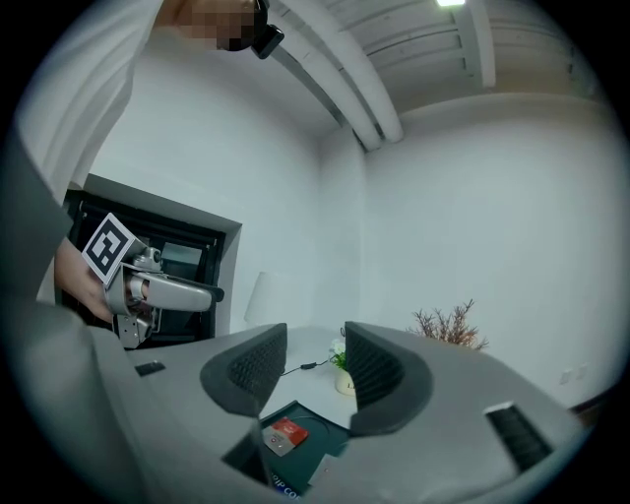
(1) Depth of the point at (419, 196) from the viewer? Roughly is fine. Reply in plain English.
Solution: The estimated depth of the point at (419, 196) from the camera is 90 centimeters.
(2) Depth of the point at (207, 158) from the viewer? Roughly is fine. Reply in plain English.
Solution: The estimated depth of the point at (207, 158) from the camera is 58 centimeters.
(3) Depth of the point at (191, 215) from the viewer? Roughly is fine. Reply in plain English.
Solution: The estimated depth of the point at (191, 215) from the camera is 60 centimeters.
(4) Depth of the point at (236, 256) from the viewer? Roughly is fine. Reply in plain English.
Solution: The estimated depth of the point at (236, 256) from the camera is 68 centimeters.
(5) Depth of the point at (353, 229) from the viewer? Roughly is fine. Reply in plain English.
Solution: The estimated depth of the point at (353, 229) from the camera is 98 centimeters.
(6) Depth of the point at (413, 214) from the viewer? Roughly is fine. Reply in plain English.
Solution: The estimated depth of the point at (413, 214) from the camera is 92 centimeters.
